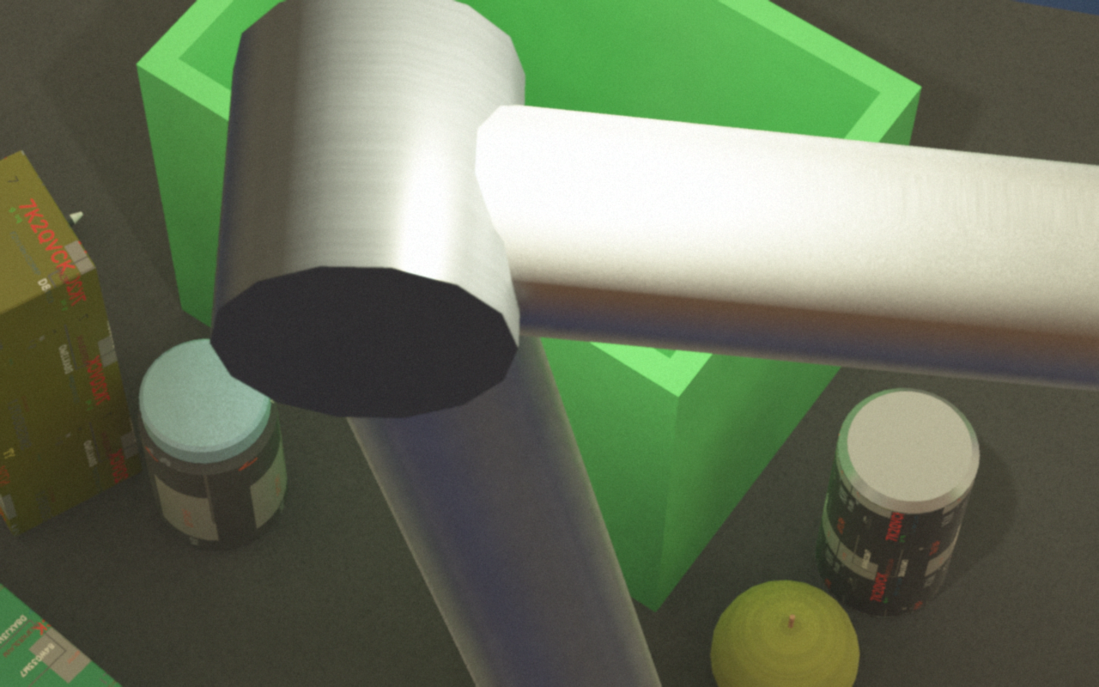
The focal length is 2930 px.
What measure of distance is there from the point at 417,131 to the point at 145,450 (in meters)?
0.645

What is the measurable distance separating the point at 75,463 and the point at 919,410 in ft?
1.357

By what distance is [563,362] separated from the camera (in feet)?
4.279

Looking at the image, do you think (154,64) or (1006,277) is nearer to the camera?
(1006,277)

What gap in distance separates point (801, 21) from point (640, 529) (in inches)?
9.85

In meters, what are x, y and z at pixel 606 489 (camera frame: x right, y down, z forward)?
(0.027, 0.068, 1.377)

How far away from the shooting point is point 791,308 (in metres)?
0.809

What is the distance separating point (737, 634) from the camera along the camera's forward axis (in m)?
1.383

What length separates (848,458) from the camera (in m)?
1.358

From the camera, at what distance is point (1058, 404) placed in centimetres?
151.3

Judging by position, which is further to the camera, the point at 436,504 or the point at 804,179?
the point at 436,504

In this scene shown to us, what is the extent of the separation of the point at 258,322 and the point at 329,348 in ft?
0.075

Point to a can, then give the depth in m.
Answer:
[895,501], 1.347 m

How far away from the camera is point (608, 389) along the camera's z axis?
129.7cm

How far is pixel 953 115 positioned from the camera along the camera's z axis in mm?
1603

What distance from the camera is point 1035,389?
151.7 centimetres

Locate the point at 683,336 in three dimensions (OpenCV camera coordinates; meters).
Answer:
(0.037, -0.002, 0.818)

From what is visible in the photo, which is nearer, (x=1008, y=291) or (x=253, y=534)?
(x=1008, y=291)
